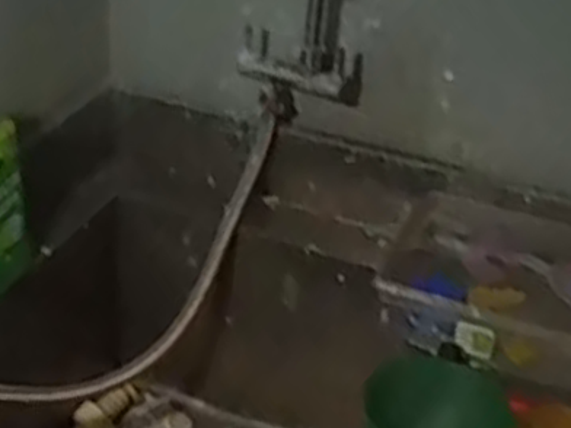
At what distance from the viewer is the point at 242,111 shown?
1.159m

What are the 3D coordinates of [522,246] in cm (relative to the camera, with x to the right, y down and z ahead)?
(25.7, 3.5, 110.9)

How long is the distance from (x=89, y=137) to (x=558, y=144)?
571 mm

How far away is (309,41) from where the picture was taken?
105.2 centimetres

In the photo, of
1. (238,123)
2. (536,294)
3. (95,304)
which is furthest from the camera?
(95,304)

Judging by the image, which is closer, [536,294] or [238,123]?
[536,294]

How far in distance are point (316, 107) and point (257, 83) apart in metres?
0.074

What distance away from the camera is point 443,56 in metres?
1.081

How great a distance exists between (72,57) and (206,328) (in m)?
0.368

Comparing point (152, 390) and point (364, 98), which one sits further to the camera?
point (152, 390)

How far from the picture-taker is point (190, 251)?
1154 millimetres

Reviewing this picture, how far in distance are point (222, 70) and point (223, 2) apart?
0.278ft

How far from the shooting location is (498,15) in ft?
3.229

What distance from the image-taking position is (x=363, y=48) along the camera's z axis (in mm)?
1086

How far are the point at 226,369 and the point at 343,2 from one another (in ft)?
1.581

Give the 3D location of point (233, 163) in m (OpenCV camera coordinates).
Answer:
(-0.061, -0.060, 1.194)

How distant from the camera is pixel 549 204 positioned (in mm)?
1052

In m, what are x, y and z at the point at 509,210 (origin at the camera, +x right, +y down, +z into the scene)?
(0.232, -0.004, 1.059)

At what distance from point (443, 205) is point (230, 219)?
0.236m

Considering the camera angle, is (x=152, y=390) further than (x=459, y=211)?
Yes

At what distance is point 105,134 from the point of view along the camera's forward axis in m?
1.252

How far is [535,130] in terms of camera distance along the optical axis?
1.060m

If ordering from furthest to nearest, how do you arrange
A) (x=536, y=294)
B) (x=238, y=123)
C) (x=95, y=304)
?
(x=95, y=304), (x=238, y=123), (x=536, y=294)
